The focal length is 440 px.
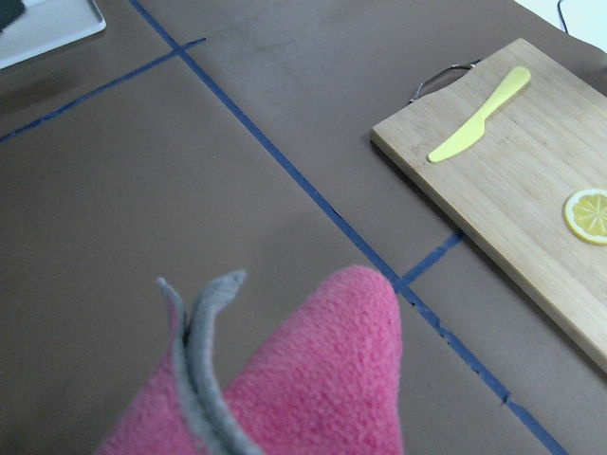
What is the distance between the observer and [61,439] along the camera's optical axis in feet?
1.137

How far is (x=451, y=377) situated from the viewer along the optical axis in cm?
36.5

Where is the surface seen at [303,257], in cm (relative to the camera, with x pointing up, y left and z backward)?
(-3.0, 0.2, -41.7)

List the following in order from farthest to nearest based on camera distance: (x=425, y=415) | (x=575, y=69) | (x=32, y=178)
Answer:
(x=575, y=69) > (x=32, y=178) > (x=425, y=415)

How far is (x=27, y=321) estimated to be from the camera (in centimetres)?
39.1

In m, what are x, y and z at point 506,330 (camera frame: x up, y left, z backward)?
(-0.091, -0.176, -0.382)

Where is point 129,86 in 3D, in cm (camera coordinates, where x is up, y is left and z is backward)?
(16.6, 20.9, -52.3)

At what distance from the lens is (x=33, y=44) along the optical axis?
559mm

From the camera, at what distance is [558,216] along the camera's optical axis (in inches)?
16.38

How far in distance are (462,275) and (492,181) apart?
103 mm

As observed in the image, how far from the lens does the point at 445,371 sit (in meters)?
0.367

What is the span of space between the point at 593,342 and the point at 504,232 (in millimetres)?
115

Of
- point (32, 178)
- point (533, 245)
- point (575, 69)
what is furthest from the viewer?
point (575, 69)

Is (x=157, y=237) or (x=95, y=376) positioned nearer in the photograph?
(x=95, y=376)

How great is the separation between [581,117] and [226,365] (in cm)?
44.6

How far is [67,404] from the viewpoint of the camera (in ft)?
1.176

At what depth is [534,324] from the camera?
38.4 centimetres

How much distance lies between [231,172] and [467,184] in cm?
24.0

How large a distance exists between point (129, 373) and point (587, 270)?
1.342ft

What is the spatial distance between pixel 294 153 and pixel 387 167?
10.0 centimetres

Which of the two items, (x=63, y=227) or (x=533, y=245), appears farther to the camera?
(x=63, y=227)

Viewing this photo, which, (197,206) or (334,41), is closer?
(197,206)

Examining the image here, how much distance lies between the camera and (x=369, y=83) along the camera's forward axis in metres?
0.519
